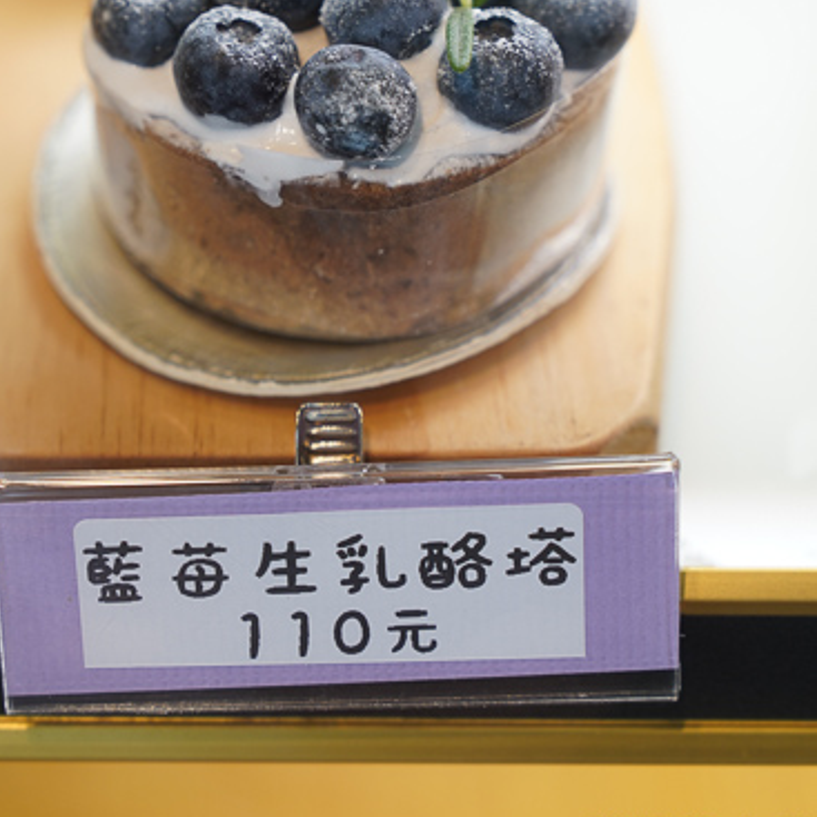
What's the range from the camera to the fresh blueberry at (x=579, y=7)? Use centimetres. 30.0 centimetres
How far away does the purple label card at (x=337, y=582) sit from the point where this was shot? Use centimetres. 26.6 centimetres
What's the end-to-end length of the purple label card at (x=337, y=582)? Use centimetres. 7.8 centimetres
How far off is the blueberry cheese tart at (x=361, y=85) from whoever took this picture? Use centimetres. 28.3 centimetres
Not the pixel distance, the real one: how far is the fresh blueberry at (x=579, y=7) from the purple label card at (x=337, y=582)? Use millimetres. 83 millimetres
